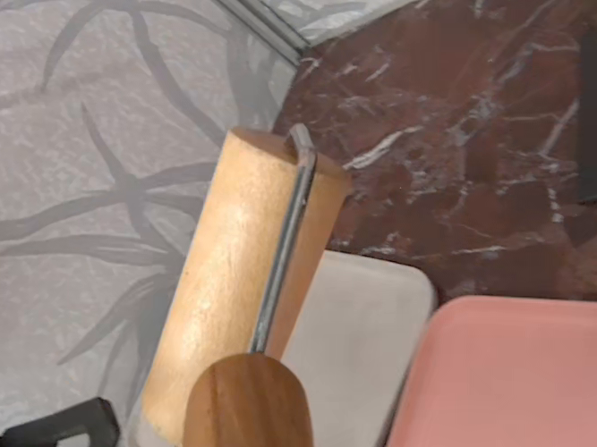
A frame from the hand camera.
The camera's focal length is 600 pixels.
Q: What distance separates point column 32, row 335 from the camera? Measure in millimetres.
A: 690 mm
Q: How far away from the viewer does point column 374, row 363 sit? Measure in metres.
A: 0.471 m
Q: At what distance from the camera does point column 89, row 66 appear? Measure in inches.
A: 28.9 in
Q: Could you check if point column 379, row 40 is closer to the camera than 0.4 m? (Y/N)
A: N
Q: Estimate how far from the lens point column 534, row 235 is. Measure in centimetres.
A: 42.3 cm
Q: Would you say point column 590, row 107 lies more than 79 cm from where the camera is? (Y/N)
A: N
